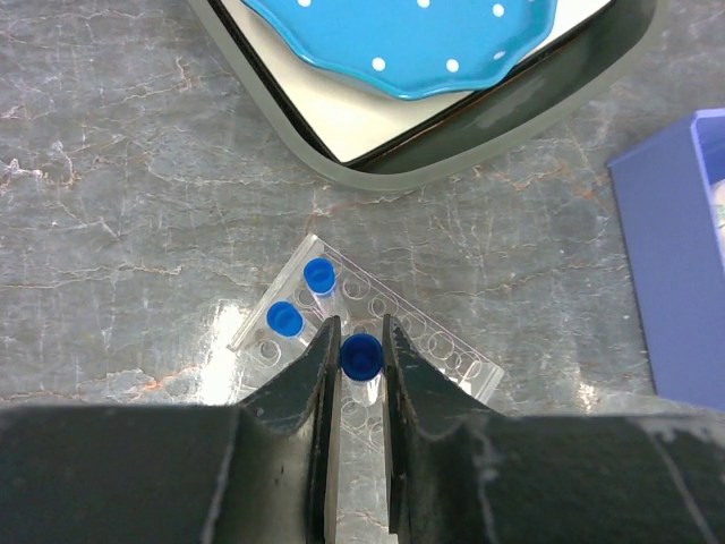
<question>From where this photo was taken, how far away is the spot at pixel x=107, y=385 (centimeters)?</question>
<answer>roughly 24.8 cm</answer>
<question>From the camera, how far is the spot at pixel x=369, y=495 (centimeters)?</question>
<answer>roughly 26.1 cm</answer>
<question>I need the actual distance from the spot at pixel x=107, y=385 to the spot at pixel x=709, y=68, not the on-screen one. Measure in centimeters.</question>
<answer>roughly 46.8 cm</answer>
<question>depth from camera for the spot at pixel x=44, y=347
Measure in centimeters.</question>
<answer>roughly 24.5 cm</answer>
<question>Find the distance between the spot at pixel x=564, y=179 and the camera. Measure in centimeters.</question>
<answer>roughly 30.4 cm</answer>
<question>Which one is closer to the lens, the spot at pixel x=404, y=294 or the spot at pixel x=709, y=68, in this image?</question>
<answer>the spot at pixel x=404, y=294</answer>
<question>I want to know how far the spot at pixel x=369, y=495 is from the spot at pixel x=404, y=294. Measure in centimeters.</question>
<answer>roughly 12.2 cm</answer>
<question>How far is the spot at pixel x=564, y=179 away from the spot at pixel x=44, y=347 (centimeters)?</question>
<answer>roughly 33.8 cm</answer>
